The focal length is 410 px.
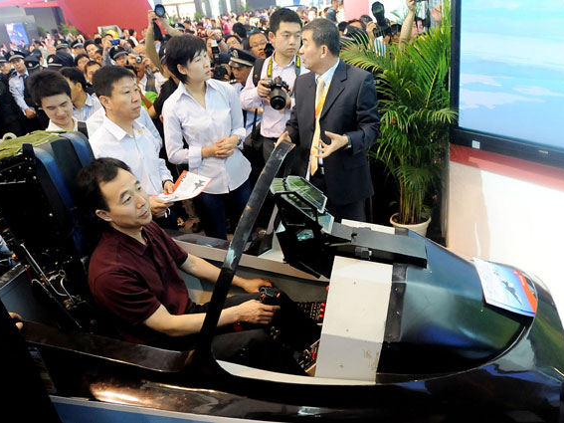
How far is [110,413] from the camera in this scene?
1.47 m

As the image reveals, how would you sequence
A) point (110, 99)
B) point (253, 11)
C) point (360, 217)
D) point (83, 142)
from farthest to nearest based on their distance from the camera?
point (253, 11) > point (360, 217) > point (110, 99) > point (83, 142)

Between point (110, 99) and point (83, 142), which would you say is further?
point (110, 99)

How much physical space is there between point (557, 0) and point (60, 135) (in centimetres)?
253

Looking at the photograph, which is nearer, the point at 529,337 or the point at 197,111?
the point at 529,337

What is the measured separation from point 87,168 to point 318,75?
5.12 feet

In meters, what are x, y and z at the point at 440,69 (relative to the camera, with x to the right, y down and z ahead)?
(1.13, -1.02, 2.95)

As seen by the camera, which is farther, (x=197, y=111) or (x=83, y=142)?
(x=197, y=111)

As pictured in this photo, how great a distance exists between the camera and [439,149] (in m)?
3.37

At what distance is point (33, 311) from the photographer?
6.48 ft

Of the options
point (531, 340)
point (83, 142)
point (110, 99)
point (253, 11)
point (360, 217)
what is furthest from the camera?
point (253, 11)

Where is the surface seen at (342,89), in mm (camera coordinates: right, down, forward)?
(372, -751, 2521)

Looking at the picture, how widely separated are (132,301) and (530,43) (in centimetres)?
241

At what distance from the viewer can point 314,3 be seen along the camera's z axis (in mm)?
17333

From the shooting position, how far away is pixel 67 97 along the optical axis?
2917mm

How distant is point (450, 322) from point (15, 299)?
6.05 feet

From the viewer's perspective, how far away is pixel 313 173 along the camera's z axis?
2769 millimetres

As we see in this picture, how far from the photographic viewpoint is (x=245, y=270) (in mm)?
2226

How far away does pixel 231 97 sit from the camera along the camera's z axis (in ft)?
9.34

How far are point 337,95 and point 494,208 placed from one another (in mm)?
1330

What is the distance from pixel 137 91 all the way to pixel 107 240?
1156 millimetres

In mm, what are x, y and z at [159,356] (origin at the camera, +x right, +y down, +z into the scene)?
(-445, 528, 1485)

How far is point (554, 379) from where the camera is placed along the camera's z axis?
126 centimetres
